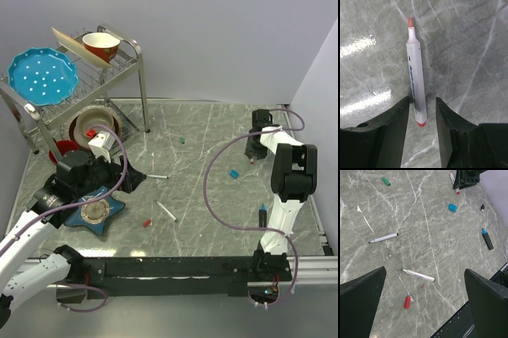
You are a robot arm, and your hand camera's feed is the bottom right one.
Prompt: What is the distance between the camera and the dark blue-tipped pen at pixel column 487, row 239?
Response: Depth: 22.2 inches.

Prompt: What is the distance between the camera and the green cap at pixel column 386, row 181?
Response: Depth: 18.1 inches.

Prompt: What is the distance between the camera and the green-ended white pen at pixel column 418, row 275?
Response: Depth: 15.9 inches.

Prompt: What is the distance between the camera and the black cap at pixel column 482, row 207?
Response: Depth: 24.6 inches.

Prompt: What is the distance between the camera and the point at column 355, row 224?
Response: Depth: 15.2 inches.

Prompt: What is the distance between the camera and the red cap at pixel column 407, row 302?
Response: Depth: 14.6 inches.

